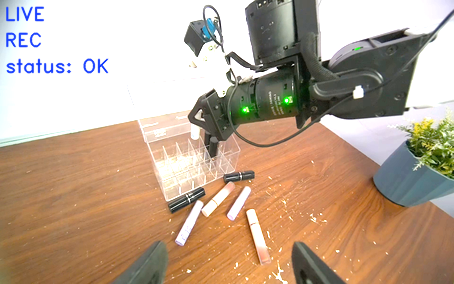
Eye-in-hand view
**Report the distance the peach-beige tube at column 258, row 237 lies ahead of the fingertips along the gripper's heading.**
Around 13.8 centimeters.

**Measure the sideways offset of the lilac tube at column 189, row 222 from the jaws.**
Left 6.9 centimeters.

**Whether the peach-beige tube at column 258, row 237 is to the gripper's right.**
Yes.

